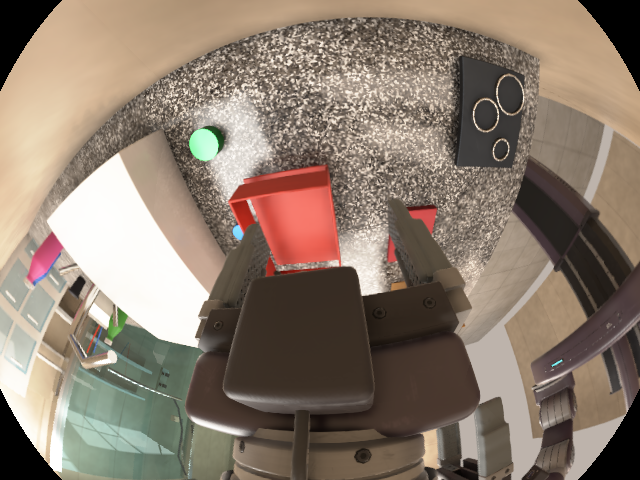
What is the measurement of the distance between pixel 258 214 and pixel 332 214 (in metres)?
0.10

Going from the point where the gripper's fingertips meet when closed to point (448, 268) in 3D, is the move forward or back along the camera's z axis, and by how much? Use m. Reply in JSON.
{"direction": "back", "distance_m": 0.076}

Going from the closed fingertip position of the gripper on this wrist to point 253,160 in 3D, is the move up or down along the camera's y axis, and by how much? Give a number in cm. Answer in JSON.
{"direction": "up", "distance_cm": 8.1}

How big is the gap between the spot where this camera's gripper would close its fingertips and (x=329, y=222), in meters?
0.11

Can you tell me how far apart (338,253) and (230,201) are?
154mm

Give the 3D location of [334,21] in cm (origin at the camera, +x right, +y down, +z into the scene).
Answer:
(1.3, -20.1, 12.1)

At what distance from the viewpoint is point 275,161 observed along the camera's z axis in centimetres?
22.5

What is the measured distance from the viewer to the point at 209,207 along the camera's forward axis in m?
0.27

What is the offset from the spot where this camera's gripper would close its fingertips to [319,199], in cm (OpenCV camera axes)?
(-0.4, -3.8, 8.9)

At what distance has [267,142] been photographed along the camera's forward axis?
209mm

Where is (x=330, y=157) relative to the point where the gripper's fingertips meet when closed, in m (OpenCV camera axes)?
(0.008, -0.081, 0.063)

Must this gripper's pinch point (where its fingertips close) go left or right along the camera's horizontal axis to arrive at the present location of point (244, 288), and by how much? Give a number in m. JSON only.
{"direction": "left", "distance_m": 0.048}

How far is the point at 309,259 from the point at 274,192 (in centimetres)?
15.0

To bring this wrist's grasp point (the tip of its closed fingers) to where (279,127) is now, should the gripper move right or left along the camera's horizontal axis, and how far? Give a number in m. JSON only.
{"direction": "left", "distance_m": 0.046}

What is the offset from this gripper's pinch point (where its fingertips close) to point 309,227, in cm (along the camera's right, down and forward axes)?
(-1.7, -0.6, 11.8)

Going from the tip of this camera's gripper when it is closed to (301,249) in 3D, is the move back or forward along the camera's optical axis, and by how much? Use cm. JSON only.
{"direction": "forward", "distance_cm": 14.5}

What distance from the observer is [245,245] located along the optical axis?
0.439ft

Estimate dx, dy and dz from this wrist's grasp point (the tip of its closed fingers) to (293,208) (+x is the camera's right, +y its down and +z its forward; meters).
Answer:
(-0.036, -0.029, 0.099)

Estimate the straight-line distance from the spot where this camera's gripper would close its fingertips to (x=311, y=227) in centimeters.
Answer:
11.9

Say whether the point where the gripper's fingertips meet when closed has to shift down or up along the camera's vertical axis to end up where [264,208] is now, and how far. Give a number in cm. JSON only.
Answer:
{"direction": "up", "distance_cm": 2.9}
